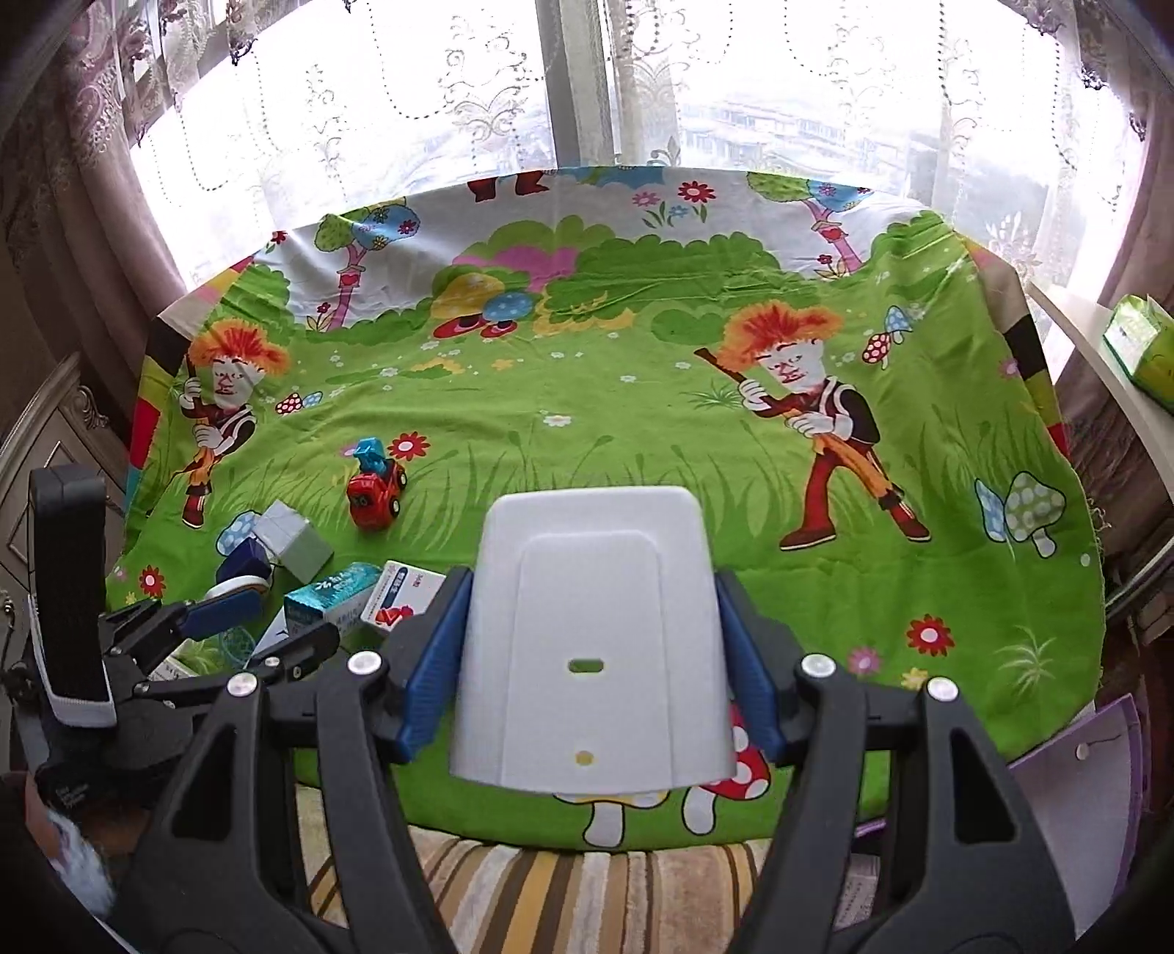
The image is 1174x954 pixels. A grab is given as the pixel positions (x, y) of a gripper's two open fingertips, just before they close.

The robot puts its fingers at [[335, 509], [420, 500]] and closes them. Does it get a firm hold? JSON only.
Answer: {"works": true}

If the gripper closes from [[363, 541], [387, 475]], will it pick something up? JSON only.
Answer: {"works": false, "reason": "finger_hits_object"}

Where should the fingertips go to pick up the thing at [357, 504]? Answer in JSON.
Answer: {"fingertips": [[351, 539], [401, 448]]}

